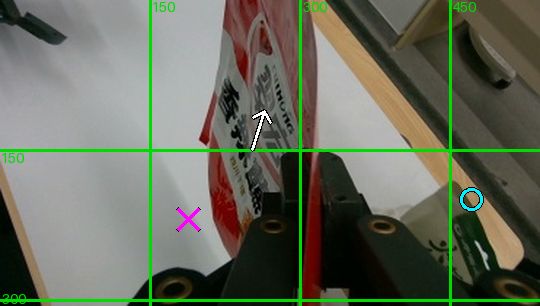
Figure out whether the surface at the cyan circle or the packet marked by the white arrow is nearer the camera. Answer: the packet marked by the white arrow
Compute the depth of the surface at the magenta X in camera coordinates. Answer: 14.2 inches
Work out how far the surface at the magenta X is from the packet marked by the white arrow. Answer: 9.7 inches
